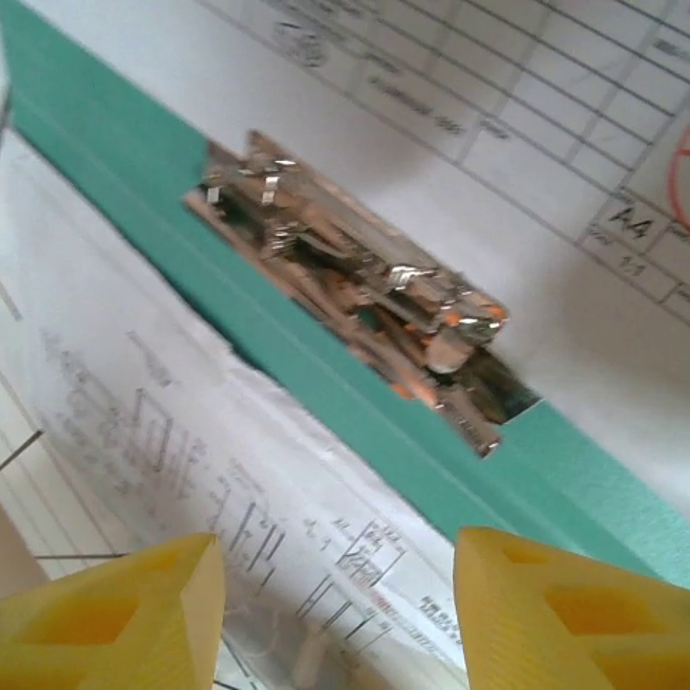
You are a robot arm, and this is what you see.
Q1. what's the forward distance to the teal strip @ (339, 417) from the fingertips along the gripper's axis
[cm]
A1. about 6.5 cm

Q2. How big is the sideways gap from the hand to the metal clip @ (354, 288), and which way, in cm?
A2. right by 0.5 cm

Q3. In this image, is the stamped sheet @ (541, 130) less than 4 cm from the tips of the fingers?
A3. no

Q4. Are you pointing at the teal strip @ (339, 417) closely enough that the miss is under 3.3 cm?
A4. yes

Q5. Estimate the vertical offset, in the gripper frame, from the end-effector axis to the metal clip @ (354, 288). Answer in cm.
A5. up by 2.6 cm

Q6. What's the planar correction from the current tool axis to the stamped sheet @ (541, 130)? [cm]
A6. right by 3.3 cm, up by 6.3 cm

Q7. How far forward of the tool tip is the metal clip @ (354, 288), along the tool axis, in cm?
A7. about 5.8 cm

